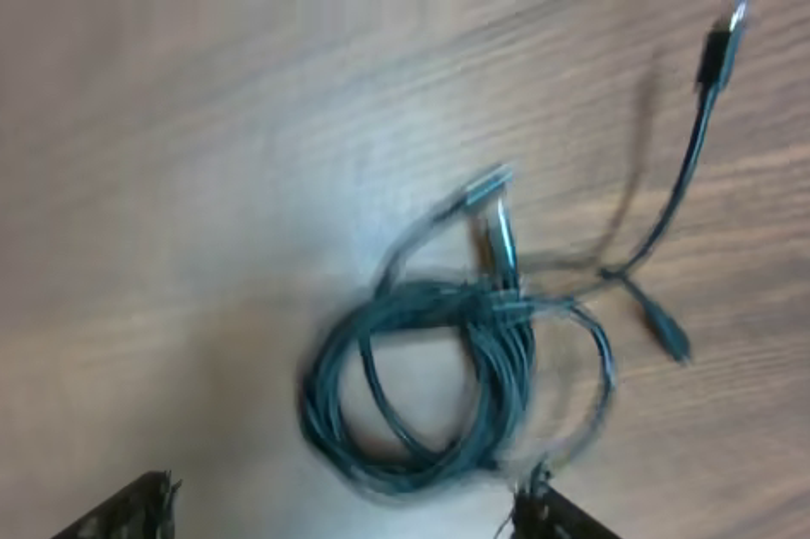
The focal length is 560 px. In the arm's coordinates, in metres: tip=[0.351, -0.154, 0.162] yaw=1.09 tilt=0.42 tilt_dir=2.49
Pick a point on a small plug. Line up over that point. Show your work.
Small plug: at (725, 35)
Going straight down, the gripper lands at: (322, 367)
Error right in the picture ~ 0.193 m
Error up in the picture ~ 0.163 m
Picture right, in the arm's axes = (cos(yaw), sin(yaw)) = (cos(1.09), sin(1.09)) = (0.462, 0.887)
Picture up, in the arm's axes = (-sin(yaw), cos(yaw)) = (-0.887, 0.462)
Move = error right * picture right + error up * picture up = 0.193 * (0.462, 0.887) + 0.163 * (-0.887, 0.462) = (-0.055, 0.246) m
Target = tip + move = (0.351, -0.154) + (-0.055, 0.246) = (0.296, 0.092) m
Distance to move = sqrt((-0.055)**2 + 0.246**2) = 0.252 m
Lined up before moving (within 0.02 m)? 0.252 >= 0.02, so no
